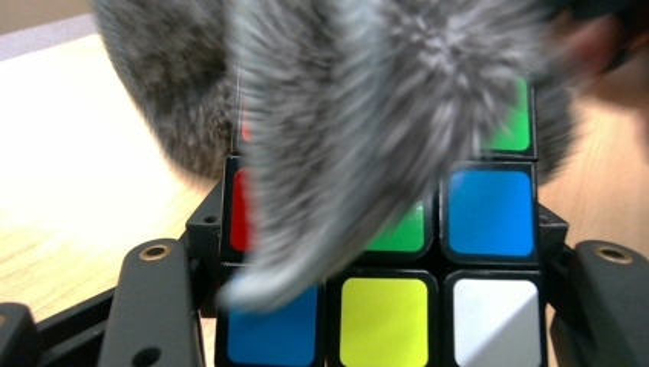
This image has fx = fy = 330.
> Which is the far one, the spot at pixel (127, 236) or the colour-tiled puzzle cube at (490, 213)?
spot at pixel (127, 236)
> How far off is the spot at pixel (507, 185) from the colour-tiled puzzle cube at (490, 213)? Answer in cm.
0.7
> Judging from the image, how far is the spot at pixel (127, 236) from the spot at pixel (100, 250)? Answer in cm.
1.6
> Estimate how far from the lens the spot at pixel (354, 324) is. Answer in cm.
6.6
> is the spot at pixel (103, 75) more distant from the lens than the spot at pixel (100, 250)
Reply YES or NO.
YES
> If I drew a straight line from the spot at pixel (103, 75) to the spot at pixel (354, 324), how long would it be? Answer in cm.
38.7
